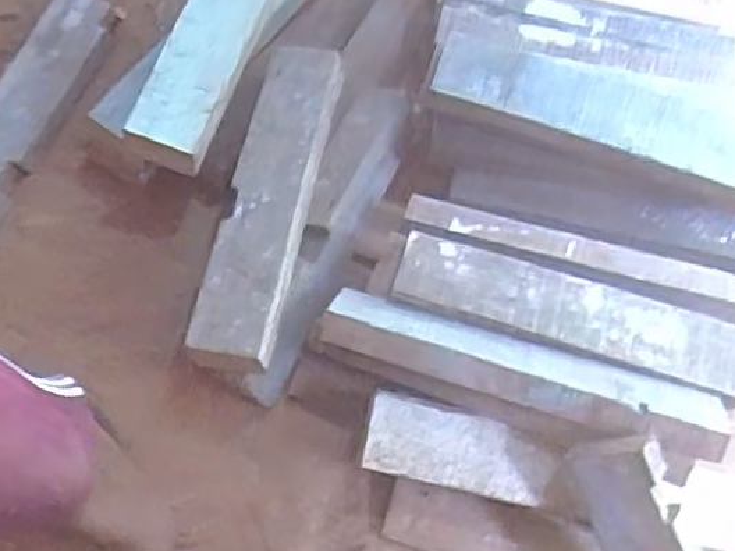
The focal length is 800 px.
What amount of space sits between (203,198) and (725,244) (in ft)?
2.722

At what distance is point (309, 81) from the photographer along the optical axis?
1241 mm

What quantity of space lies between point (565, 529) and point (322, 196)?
61.0 centimetres

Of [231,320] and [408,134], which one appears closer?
[231,320]

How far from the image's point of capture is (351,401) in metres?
1.202

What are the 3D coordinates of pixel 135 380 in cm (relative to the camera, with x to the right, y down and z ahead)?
(-36.5, 16.5, 123.8)

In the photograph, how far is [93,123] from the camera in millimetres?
1273

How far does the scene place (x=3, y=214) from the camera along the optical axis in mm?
1258

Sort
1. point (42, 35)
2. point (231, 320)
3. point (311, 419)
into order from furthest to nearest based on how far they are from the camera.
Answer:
point (42, 35) → point (311, 419) → point (231, 320)

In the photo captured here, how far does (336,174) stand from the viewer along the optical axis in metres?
1.264

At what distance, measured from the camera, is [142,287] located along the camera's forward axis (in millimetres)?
1262

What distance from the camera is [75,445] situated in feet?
2.643

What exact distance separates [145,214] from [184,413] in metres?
0.325

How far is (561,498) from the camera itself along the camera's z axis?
116.3cm

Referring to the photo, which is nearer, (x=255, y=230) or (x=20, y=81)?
(x=255, y=230)

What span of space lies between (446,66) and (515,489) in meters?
0.627

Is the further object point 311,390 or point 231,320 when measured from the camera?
point 311,390

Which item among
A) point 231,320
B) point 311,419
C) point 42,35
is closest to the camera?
point 231,320

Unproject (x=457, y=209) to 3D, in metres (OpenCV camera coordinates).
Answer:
(0.138, -0.103, 1.242)

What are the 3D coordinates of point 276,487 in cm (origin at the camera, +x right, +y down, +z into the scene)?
(-13.8, 31.9, 120.2)

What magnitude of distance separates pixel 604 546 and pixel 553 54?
30.87 inches

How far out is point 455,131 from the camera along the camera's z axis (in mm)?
1296

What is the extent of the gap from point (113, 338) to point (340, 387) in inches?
14.68
